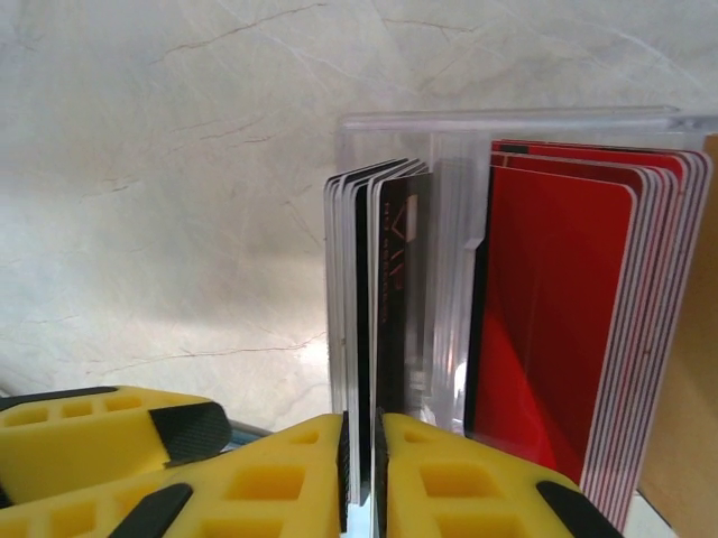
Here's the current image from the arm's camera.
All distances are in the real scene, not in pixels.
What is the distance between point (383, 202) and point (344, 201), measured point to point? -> around 0.9 cm
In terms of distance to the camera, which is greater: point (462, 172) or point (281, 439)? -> point (462, 172)
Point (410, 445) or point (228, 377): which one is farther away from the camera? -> point (228, 377)
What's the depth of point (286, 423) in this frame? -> around 19.8 cm
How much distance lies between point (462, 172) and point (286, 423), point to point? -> around 13.5 cm
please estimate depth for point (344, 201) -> around 9.1 cm
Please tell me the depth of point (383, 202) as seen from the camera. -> around 9.4 cm
